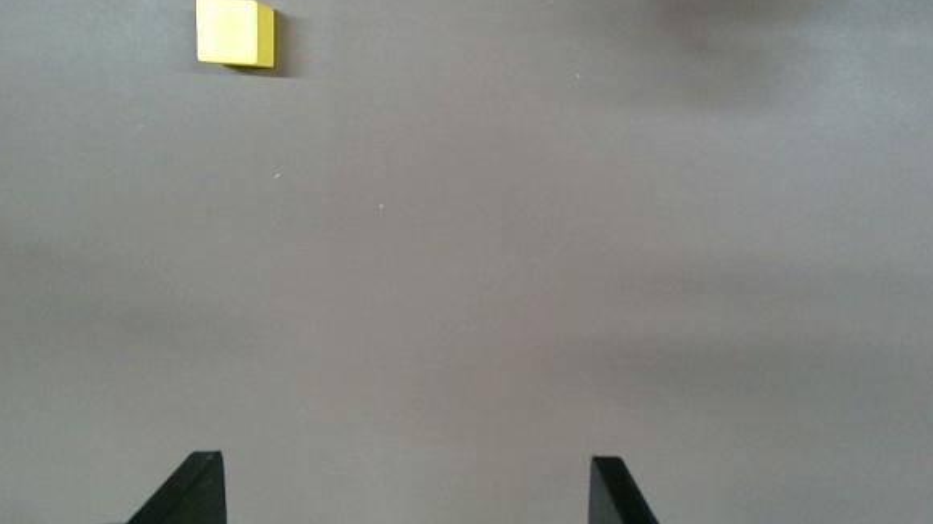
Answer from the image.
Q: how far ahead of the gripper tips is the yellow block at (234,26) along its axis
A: 13.8 in
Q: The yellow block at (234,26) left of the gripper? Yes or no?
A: yes
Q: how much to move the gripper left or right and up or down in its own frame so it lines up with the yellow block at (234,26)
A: left 6.3 in and up 7.6 in
